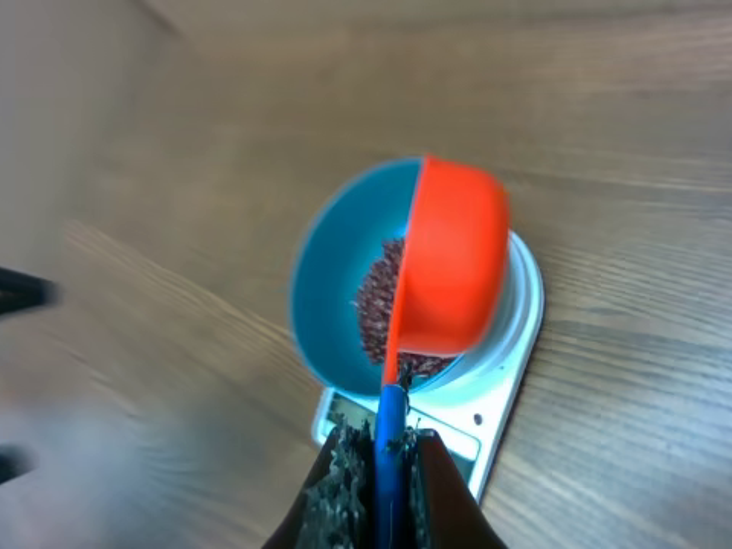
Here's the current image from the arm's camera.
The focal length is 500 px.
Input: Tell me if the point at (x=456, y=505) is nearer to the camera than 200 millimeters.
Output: Yep.
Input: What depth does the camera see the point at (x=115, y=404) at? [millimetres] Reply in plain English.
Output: The camera is 632 millimeters from the point at (x=115, y=404).
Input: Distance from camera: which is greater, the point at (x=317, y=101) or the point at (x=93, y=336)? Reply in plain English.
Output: That would be the point at (x=93, y=336).
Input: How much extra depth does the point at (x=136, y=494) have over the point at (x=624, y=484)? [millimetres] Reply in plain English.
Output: My estimate is 257 millimeters.
